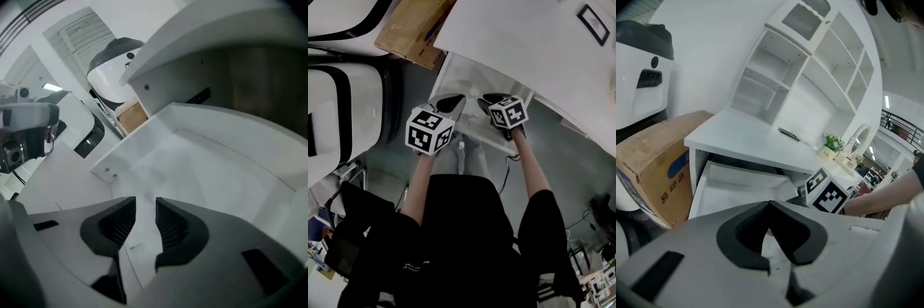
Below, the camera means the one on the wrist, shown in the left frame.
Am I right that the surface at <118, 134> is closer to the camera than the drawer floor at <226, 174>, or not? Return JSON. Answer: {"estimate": false}
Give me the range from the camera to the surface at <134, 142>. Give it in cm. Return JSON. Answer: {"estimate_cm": 23.5}
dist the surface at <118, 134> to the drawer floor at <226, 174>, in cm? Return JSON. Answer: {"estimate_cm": 109.2}
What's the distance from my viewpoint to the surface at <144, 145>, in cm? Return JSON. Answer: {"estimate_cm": 25.3}
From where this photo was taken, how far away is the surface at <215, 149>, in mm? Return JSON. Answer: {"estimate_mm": 174}
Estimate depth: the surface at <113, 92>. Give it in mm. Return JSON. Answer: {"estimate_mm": 489}
